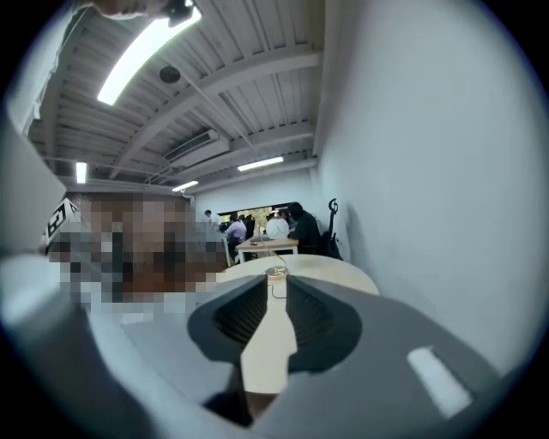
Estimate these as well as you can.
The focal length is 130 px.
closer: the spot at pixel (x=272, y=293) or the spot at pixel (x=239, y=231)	spot at pixel (x=272, y=293)
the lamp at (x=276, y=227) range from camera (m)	0.68
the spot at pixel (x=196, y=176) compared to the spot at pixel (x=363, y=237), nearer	spot at pixel (x=363, y=237)
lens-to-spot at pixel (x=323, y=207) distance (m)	3.48
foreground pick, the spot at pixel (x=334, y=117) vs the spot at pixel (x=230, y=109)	spot at pixel (x=334, y=117)
